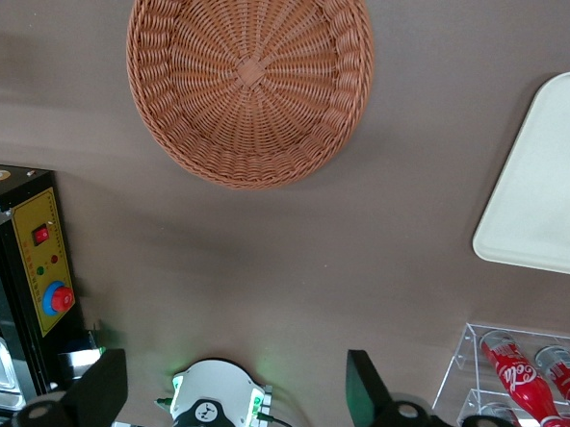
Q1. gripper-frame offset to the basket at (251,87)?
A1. Left: 0.6 centimeters, then up: 19.1 centimeters, then forward: 36.5 centimeters.

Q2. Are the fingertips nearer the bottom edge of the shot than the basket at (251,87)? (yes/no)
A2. Yes.

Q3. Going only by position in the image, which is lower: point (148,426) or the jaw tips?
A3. Point (148,426).

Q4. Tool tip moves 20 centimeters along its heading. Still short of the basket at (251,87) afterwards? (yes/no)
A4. Yes.

